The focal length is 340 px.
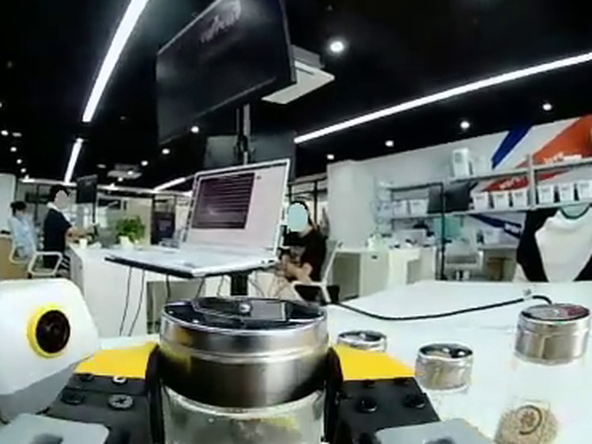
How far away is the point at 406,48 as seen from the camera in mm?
3369

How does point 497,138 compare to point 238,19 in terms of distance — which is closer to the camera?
point 238,19

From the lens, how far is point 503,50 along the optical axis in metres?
3.07

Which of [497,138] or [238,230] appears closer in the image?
[238,230]

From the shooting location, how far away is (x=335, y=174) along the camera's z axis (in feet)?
20.90

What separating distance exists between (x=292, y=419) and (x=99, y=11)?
355.5 centimetres

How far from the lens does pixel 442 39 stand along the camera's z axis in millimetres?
3094

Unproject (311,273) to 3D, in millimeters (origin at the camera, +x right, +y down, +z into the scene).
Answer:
(129, 404, 2618)

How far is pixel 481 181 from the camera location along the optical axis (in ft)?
15.74

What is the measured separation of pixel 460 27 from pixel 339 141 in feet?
10.74

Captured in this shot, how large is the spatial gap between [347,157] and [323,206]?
1063mm

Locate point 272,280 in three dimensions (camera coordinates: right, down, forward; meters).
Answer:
(-0.173, 0.436, 2.492)

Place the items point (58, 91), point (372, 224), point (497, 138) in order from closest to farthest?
point (58, 91) < point (497, 138) < point (372, 224)

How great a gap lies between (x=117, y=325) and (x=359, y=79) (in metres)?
3.92

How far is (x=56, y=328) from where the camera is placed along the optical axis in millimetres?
122

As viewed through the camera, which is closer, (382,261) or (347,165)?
(382,261)

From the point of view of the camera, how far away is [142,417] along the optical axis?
0.06m

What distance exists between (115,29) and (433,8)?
2923 mm

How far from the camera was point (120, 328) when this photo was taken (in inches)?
69.10

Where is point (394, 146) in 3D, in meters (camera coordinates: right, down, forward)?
(1.816, -1.328, 5.815)

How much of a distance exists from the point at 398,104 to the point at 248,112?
362.9cm

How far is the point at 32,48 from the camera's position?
8.511ft

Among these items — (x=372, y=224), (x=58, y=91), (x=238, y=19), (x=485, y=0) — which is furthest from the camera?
(x=372, y=224)
